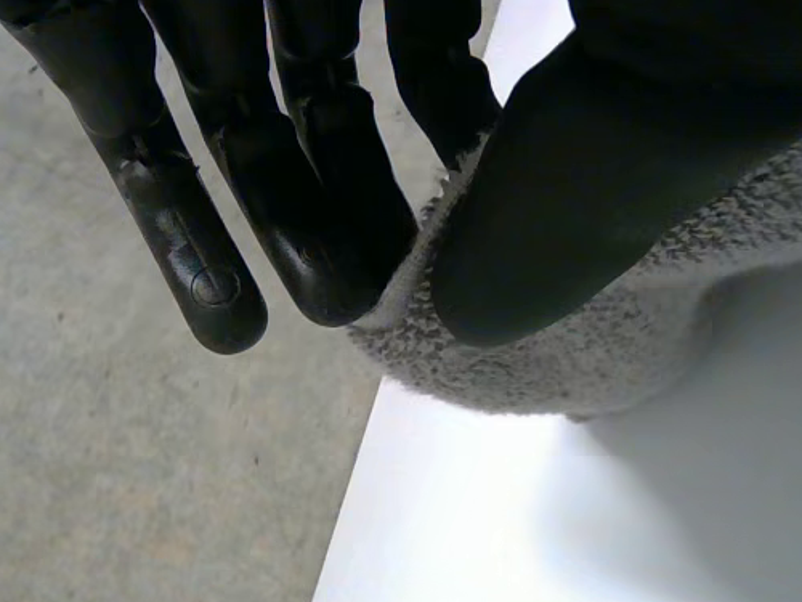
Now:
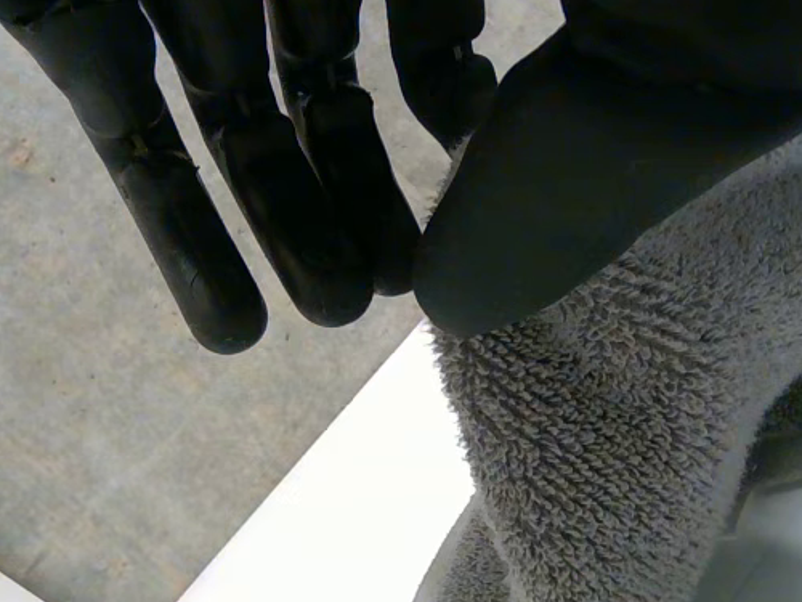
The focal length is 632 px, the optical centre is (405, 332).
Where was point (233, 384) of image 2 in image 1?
[222, 532]
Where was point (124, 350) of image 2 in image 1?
[94, 551]
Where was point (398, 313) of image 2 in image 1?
[356, 388]
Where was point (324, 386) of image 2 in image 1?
[313, 491]
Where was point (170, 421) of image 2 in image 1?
[174, 600]
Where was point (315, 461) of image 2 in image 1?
[339, 573]
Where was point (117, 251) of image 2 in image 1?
[44, 453]
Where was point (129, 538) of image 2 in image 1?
out of view
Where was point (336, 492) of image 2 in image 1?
out of view
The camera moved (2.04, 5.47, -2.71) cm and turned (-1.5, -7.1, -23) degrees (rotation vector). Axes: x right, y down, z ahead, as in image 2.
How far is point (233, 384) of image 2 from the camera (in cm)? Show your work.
Same point in image 1: (222, 532)
Lens distortion: small
Without the rotation = (222, 532) rotated by (1.5, 7.1, 23) degrees = (246, 439)
Parallax in y = 439 - 384 = 55 px
Pixels from centre = 439 - 332 = 107 px
Depth = (focal length · move down - pixels from centre · move ahead) / parallax = (632 · 5.47 - 107 · (-2.71)) / 55 = (3457.04 - (-289.97)) / 55 = 3747.01 / 55 = 68.1 cm
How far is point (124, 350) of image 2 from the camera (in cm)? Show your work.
Same point in image 1: (94, 551)
Lens distortion: small
Without the rotation = (94, 551) rotated by (1.5, 7.1, 23) degrees = (133, 406)
Parallax in y = 406 - 350 = 56 px
Pixels from centre = 406 - 332 = 74 px
Depth = (focal length · move down - pixels from centre · move ahead) / parallax = (632 · 5.47 - 74 · (-2.71)) / 56 = (3457.04 - (-200.54)) / 56 = 3657.58 / 56 = 65.3 cm
